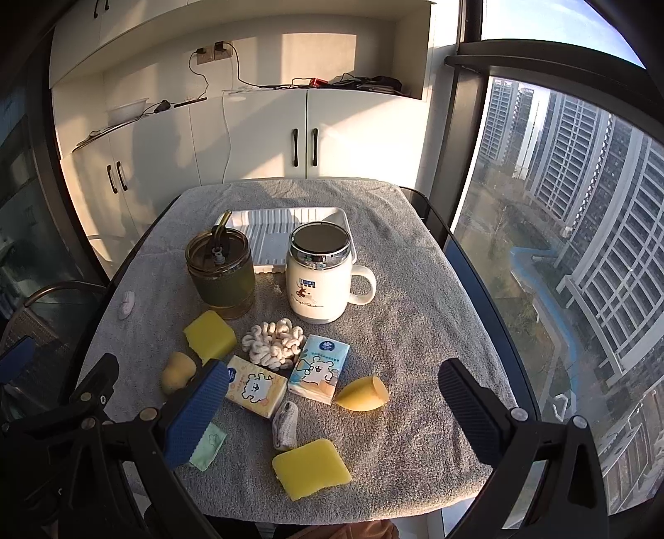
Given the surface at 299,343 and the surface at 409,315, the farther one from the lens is the surface at 409,315.
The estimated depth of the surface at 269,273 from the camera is 0.428 meters.
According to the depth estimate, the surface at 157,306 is 0.359 meters from the camera.
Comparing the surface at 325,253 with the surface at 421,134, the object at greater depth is the surface at 421,134.
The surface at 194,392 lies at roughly 0.079 meters from the camera.
